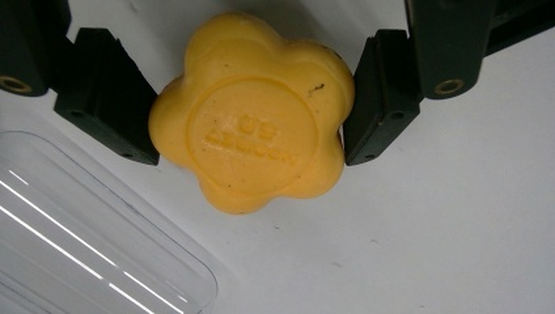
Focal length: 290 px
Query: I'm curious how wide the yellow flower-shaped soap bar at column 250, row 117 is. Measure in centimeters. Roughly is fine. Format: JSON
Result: {"answer_cm": 5}
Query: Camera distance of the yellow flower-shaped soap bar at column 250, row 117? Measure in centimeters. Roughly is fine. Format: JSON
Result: {"answer_cm": 7}
